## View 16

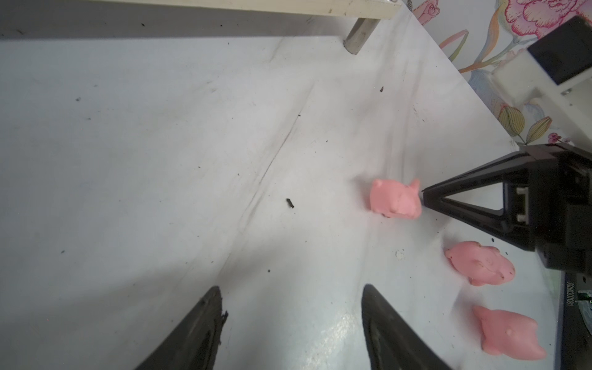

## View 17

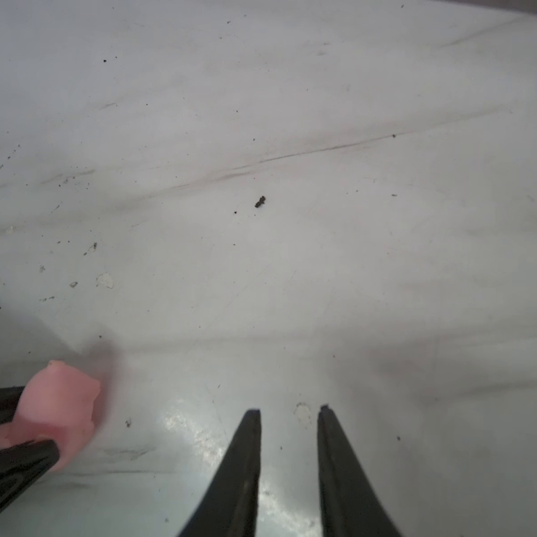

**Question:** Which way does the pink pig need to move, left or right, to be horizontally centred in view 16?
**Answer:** left

